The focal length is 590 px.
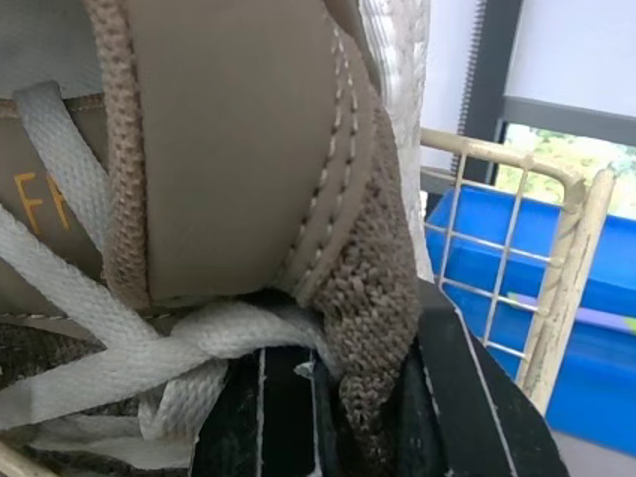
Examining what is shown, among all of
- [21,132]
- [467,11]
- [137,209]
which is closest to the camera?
[137,209]

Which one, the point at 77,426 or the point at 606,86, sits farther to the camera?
the point at 606,86

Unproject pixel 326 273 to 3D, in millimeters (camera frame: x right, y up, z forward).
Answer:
(1, -4, 65)

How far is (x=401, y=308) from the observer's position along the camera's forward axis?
2.69 inches

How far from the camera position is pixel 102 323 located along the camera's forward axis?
0.264ft

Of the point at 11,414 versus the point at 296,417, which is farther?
the point at 11,414

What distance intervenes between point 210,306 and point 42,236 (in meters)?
0.03

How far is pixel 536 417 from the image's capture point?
0.211ft

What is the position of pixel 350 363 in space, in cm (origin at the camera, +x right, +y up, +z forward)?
(0.4, -1.5, 6.9)

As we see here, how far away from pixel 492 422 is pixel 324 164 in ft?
0.11

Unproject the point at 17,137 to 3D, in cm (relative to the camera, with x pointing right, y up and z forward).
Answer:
(-4.6, 1.5, 8.6)

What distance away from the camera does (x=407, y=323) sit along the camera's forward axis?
2.72 inches

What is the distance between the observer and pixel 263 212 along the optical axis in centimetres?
6.2

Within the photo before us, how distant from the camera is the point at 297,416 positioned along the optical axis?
0.06 metres

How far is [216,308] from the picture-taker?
0.238 feet

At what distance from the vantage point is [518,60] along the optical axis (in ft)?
2.32

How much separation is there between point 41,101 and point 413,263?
2.35 inches

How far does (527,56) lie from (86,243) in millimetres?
712

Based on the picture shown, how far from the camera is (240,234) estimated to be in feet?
0.21

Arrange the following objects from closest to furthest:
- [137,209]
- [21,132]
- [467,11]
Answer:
[137,209]
[21,132]
[467,11]

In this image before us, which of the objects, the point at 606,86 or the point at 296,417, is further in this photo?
the point at 606,86

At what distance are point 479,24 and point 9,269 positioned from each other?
2.233 feet

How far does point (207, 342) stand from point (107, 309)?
0.72 inches
